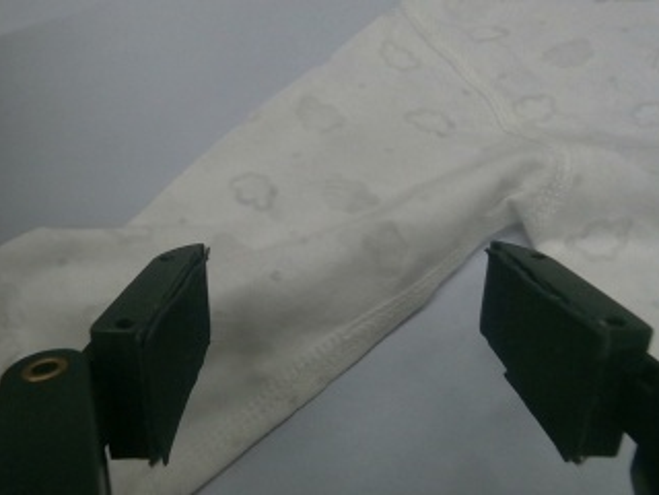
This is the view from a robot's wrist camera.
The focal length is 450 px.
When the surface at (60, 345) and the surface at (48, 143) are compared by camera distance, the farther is the surface at (48, 143).
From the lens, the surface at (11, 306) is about 0.119 meters away.
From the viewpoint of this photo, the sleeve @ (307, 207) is 0.144 meters away.
